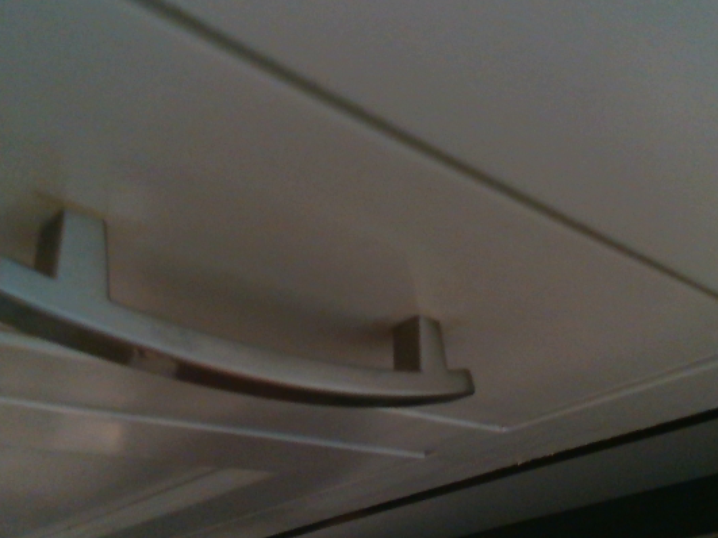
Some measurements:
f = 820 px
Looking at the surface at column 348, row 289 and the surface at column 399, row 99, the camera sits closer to the surface at column 399, row 99.
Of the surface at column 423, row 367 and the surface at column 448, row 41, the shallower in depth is the surface at column 448, row 41.
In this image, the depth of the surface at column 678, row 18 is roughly 5.6 in.
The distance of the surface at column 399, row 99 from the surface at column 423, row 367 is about 3.9 in.
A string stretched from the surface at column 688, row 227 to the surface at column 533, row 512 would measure 12.2 in.
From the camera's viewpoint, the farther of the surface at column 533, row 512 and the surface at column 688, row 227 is the surface at column 533, row 512.
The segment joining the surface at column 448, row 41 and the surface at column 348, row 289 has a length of 3.7 in.
